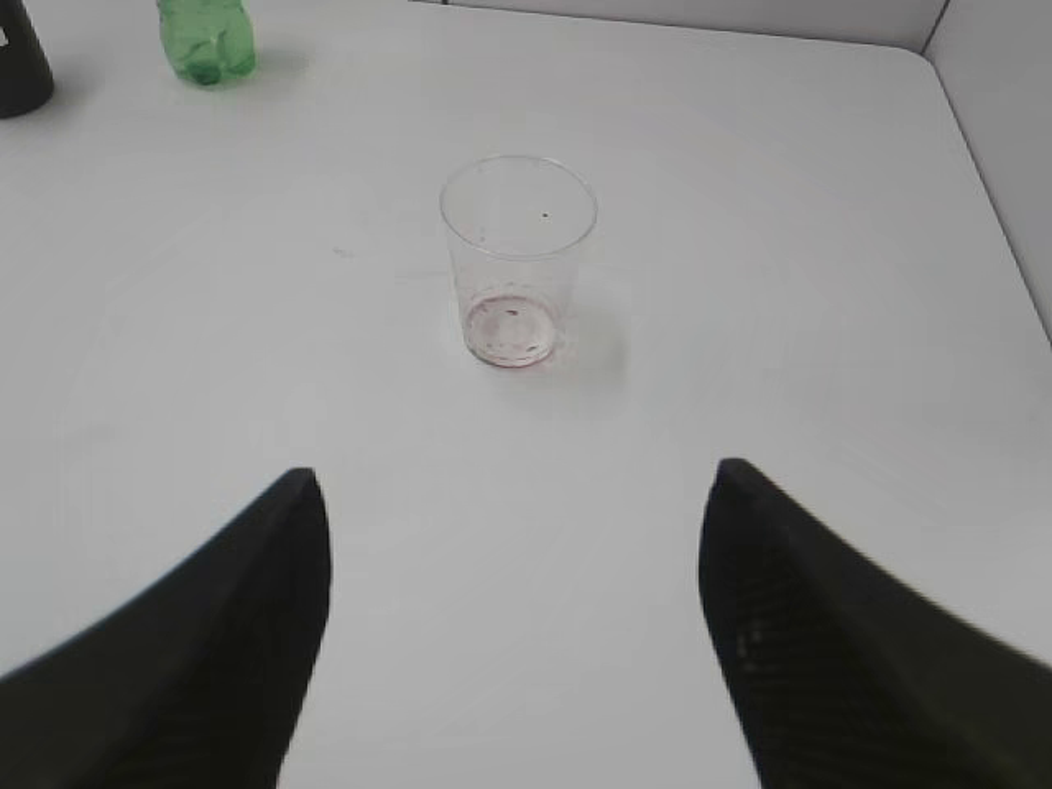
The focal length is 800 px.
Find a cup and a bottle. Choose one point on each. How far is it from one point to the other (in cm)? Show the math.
Cup: pixel (520, 214), depth ≈ 42.0 cm
Bottle: pixel (206, 33), depth ≈ 52.9 cm
Gap in the image plane ≈ 24.7 cm
Depth gap = 52.9 - 42.0 = 10.9 cm
Total distance = √(gap in the image plane² + depth gap²) = √(24.7² + 10.9²) = 27.0 cm
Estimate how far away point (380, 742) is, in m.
0.299
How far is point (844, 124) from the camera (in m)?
0.570
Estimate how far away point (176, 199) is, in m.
0.480
